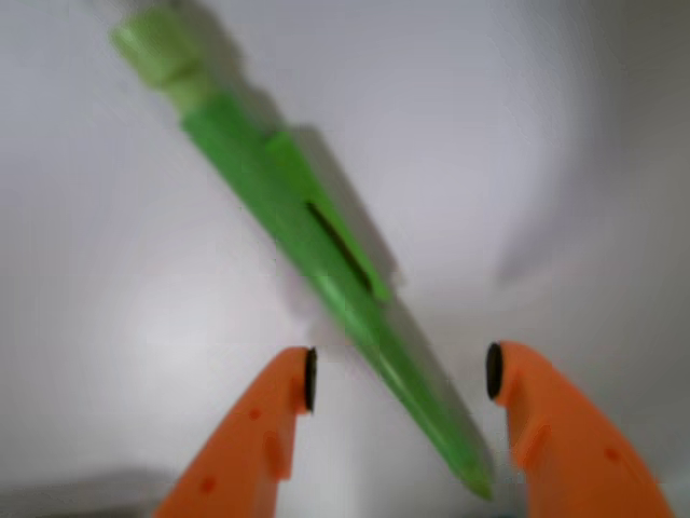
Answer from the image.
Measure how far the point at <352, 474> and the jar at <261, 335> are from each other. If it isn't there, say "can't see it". can't see it
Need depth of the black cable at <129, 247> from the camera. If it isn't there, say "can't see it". can't see it
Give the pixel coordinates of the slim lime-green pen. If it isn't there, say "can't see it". <312, 242>
